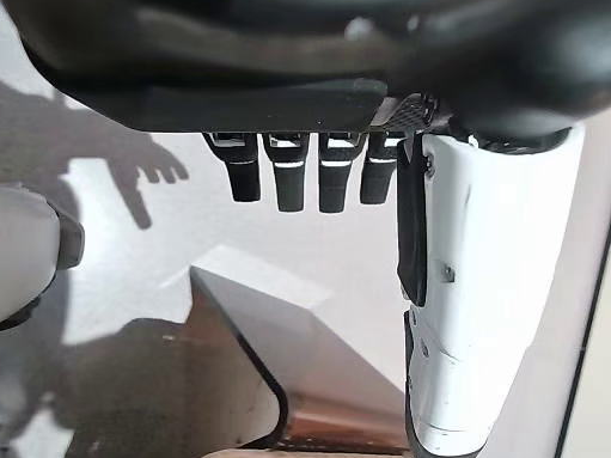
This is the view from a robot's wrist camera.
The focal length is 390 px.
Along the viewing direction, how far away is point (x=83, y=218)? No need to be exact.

about 56 cm

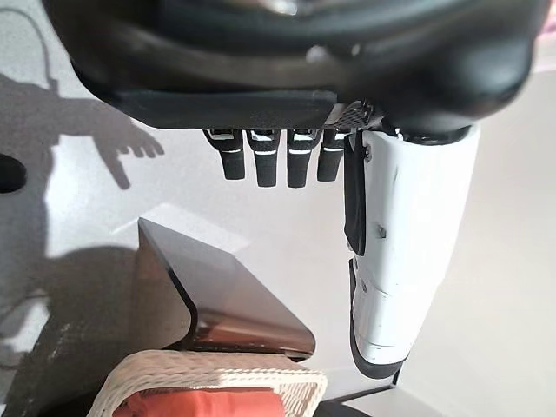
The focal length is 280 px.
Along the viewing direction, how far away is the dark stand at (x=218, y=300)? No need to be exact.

about 42 cm

